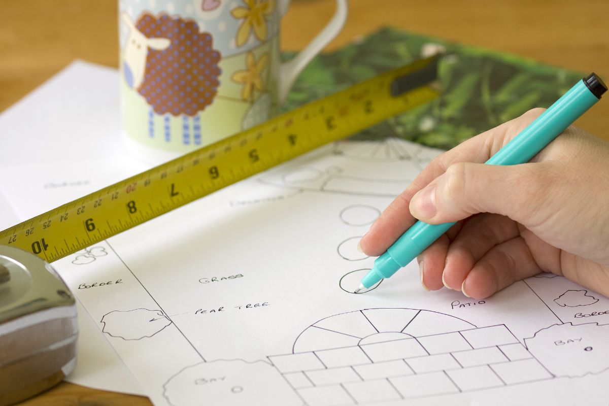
How wide do my fingers need to spread to hold the pen barrel at (545, 126)? Use cm. Reply in plain English. A gripper closing on the pen barrel at (545, 126) needs an opening of about 1.0 cm.
Estimate depth: the pen barrel at (545, 126). Use cm. Reply in plain English. From where the picture was taken, the pen barrel at (545, 126) is about 43.0 cm away.
